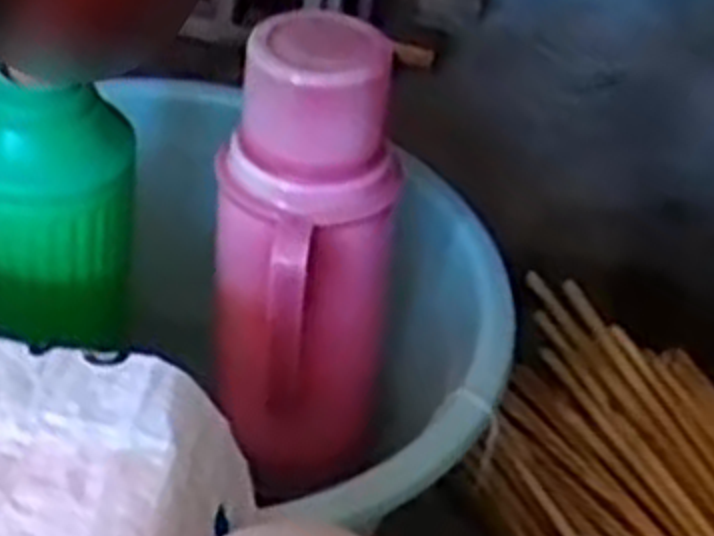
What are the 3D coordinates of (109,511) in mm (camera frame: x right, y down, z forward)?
(-109, 107, 578)

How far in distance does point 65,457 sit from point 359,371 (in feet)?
1.03

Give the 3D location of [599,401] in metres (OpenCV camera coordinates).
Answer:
(0.179, 0.099, 0.994)

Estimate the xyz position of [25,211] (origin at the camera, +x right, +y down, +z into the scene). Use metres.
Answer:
(-0.199, -0.034, 0.786)

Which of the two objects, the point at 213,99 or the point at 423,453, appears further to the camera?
the point at 213,99

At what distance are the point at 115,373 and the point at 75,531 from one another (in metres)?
0.10

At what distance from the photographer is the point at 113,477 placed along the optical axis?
1.940 ft

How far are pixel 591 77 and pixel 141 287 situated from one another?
0.60m

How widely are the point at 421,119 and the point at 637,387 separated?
1.251 ft

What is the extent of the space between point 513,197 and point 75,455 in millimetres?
701

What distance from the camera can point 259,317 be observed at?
838 mm

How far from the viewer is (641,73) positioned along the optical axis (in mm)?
1407

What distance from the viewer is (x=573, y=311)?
1.03m

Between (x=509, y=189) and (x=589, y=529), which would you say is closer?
(x=589, y=529)

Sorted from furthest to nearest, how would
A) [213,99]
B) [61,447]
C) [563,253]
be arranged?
1. [563,253]
2. [213,99]
3. [61,447]

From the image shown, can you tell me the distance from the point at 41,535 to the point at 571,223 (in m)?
0.75

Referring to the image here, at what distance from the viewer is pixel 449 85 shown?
1.39 meters

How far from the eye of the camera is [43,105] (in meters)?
0.77

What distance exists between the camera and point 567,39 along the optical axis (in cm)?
145.2

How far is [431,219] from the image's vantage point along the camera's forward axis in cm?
97.1

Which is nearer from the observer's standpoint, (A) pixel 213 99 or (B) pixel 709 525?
(B) pixel 709 525

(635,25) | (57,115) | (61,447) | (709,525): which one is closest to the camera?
(61,447)

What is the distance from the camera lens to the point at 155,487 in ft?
1.95
